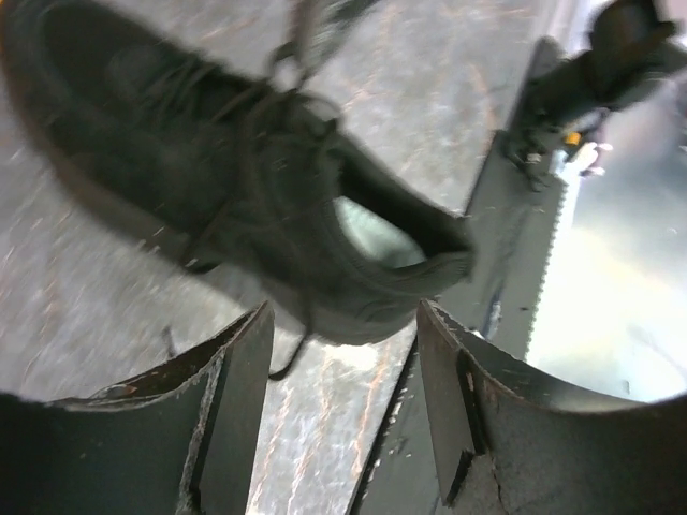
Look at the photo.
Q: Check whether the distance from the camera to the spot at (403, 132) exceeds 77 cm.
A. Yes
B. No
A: B
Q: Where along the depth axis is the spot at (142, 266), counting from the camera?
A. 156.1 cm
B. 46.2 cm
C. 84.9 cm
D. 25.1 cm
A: D
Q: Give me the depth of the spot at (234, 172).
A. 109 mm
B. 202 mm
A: B
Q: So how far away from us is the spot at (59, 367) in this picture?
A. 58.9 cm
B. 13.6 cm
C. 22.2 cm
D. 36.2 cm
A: C
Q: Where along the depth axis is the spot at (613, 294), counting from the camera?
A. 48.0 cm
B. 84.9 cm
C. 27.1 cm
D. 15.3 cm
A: A
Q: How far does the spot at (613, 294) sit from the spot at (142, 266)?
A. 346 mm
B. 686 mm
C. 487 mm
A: C
